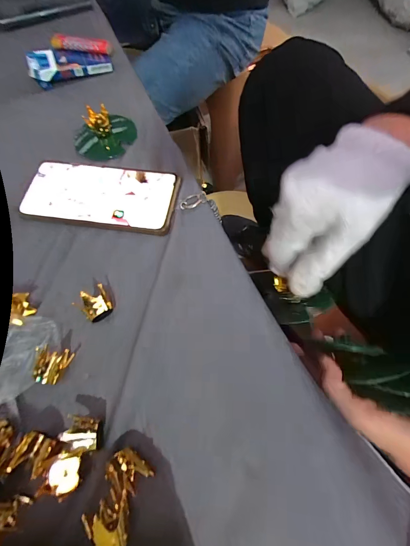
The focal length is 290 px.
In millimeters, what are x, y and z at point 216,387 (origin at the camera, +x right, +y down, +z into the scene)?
(9, 92, 230)

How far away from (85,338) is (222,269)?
0.14 m

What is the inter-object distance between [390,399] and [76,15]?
71.2cm

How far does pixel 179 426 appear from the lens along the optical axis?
0.22 meters

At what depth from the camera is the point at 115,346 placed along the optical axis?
0.812 ft

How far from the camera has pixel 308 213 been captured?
227mm

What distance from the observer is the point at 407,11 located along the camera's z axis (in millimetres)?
1641

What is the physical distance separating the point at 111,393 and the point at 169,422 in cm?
5.2

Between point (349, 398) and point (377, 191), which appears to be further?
point (349, 398)

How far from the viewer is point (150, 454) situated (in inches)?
8.41

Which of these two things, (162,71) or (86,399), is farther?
(162,71)

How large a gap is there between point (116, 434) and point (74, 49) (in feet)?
1.64

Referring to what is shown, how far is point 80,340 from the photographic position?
0.25 meters

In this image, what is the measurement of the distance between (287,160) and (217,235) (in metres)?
0.30

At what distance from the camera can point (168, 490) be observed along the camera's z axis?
204 mm

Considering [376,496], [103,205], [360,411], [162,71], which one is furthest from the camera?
[162,71]

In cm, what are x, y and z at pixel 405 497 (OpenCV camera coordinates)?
(14.3, 15.9, 20.5)

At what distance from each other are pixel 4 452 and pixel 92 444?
0.209 feet

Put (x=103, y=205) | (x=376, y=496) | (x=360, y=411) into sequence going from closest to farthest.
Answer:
1. (x=376, y=496)
2. (x=360, y=411)
3. (x=103, y=205)

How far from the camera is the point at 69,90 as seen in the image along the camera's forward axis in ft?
1.32

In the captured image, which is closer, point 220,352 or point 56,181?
point 220,352

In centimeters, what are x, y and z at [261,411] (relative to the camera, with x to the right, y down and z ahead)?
(4.4, 10.8, 22.5)

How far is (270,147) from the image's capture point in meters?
0.48
